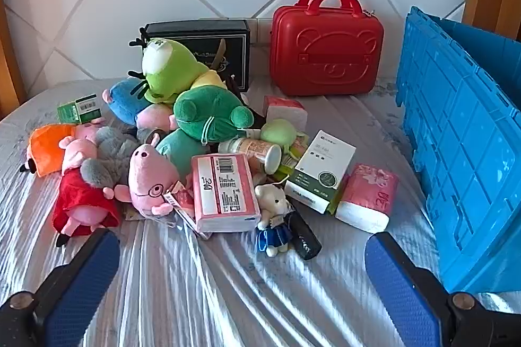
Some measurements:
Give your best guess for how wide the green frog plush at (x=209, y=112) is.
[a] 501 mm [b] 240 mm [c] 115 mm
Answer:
c
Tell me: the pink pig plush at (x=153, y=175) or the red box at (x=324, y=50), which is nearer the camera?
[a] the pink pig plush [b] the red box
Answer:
a
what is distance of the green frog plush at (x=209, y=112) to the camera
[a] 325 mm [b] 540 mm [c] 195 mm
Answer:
b
